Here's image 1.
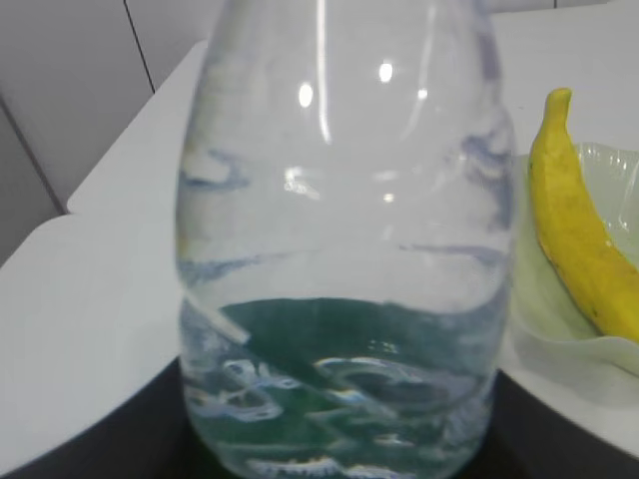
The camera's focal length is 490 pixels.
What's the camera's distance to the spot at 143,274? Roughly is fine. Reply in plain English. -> It's roughly 41 centimetres from the lens.
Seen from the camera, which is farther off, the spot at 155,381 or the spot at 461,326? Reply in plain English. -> The spot at 461,326 is further.
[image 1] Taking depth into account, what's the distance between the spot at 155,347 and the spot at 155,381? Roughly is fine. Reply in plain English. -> About 27 centimetres apart.
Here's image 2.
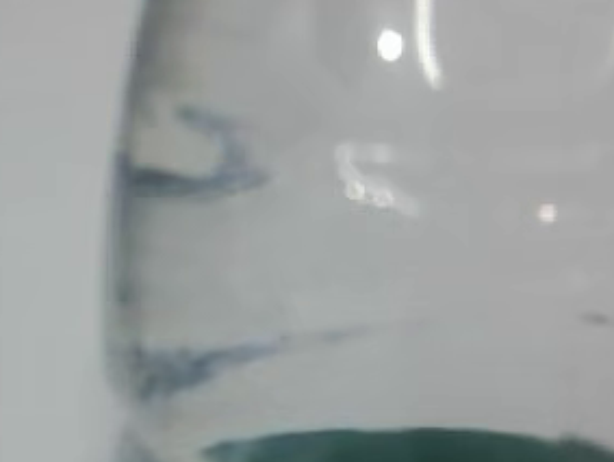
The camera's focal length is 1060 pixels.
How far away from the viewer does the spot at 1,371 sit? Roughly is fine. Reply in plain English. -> Around 27 centimetres.
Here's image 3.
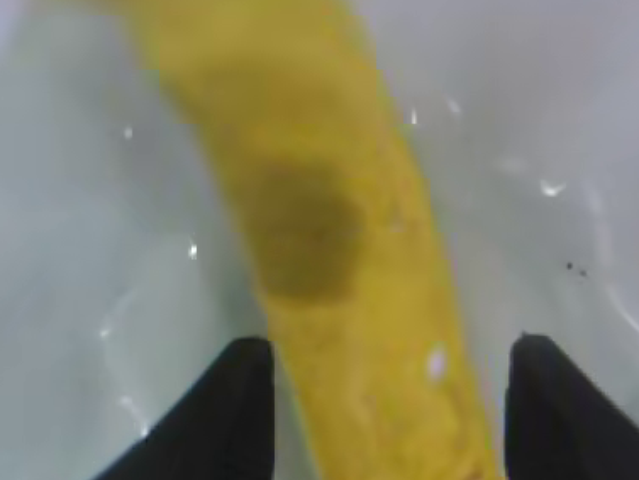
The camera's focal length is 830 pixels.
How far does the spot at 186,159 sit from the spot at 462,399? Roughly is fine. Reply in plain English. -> About 8 centimetres, straight-line.
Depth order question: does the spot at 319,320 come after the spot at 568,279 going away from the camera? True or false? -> false
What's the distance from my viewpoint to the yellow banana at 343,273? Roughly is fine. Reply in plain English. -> It's 16 centimetres away.
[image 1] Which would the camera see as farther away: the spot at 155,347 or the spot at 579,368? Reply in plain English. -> Looks like the spot at 155,347.
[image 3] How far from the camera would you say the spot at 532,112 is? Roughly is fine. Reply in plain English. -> Depth: 19 centimetres.
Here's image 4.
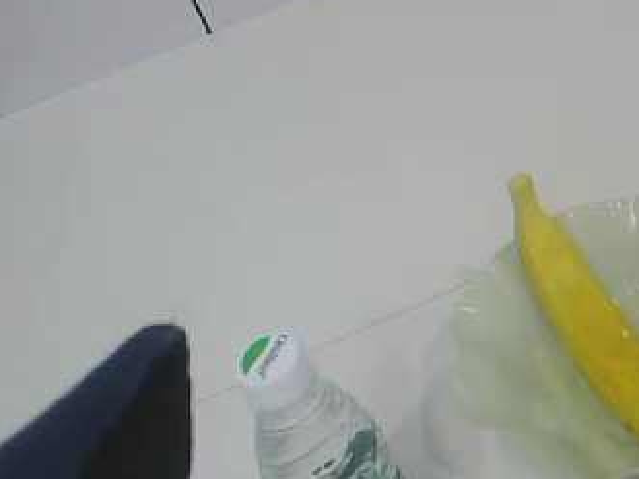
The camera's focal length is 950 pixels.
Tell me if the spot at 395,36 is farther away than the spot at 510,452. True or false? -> true
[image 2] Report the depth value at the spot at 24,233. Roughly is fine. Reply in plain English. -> 32 centimetres or so.
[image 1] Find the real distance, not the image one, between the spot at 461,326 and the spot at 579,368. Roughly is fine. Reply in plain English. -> Straight line: 7 centimetres.
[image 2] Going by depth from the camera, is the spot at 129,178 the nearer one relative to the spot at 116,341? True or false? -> false
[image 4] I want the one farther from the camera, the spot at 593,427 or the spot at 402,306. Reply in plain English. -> The spot at 402,306 is further away.
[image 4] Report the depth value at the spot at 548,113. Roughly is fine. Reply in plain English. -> I'd estimate 79 centimetres.
